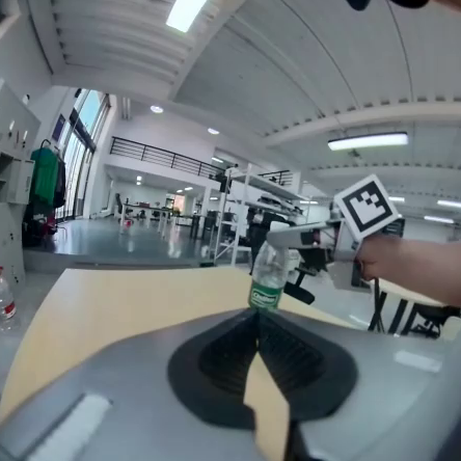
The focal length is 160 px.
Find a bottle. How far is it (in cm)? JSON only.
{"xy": [269, 281], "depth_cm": 26.1}
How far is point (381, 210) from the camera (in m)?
0.170
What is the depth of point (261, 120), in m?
2.319
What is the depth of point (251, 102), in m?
1.880
